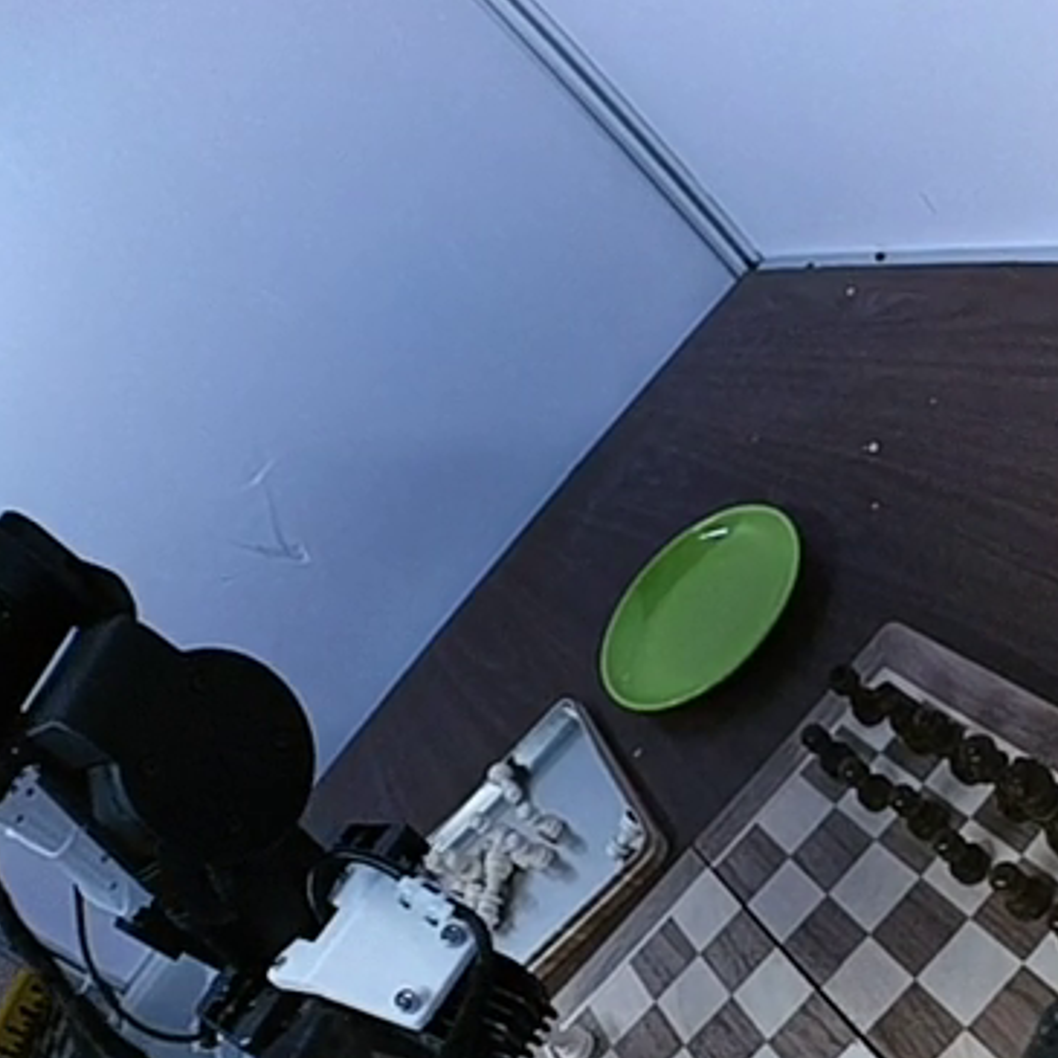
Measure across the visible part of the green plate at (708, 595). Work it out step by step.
Actual span ≈ 15.0 cm
Opposite edges: (624, 703), (778, 511)
Span in pixels = √((778 − 624)² + (703 − 511)²) = 246 px
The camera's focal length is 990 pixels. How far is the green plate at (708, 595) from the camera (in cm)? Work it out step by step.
Distance = focal length × actual span / span in pixels = 990 × 15.0 / 246 = 60.4 cm
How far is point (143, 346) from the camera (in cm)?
76.3
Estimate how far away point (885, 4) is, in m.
0.555
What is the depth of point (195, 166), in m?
0.750
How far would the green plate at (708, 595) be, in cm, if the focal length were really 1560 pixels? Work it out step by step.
Distance = focal length × actual span / span in pixels = 1560 × 15.0 / 246 = 95.1 cm
